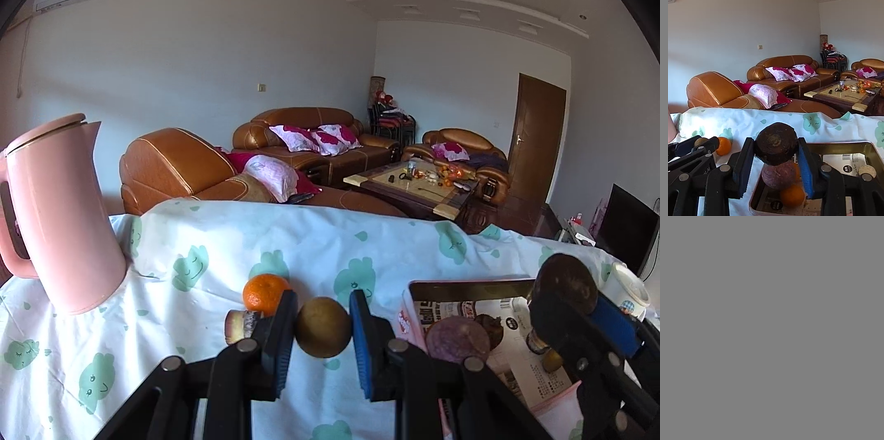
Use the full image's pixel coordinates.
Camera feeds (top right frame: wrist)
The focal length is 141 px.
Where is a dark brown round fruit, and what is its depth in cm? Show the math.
Pixel: (776, 146)
Edges: (755, 154), (796, 134)
Size in the image = sqrt((796 - 755)^2 + (154 - 134)^2) = 46 px
Actual size ≈ 3.8 cm
Distance from the camera = focal length * actual size / size in the image = 141 * 3.8 / 46 = 11.6 cm
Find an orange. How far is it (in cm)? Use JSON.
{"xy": [792, 195], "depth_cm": 16.4}
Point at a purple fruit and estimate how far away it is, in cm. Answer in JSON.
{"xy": [777, 173], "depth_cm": 16.7}
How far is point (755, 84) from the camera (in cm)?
151.4
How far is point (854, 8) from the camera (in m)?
3.012
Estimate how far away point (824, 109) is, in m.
1.401
